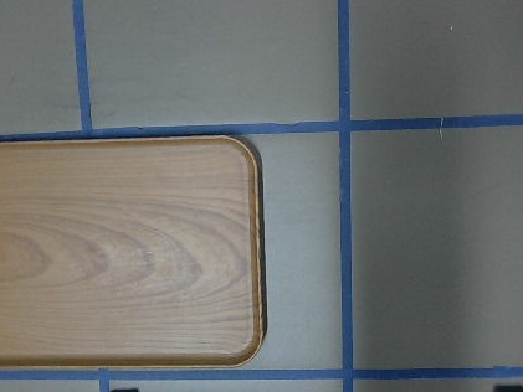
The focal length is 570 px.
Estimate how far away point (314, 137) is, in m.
0.531
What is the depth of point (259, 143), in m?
0.535
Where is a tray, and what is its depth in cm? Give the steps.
Location: (97, 253)
Opposite edges: (97, 141), (104, 365)
Size in the image = sqrt((104 - 97)**2 + (365 - 141)**2) = 224 px
Real size ~ 22.2 cm
Depth = focal length * real size / size in the image = 570 * 22.2 / 224 = 56.5 cm
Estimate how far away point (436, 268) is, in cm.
53.9
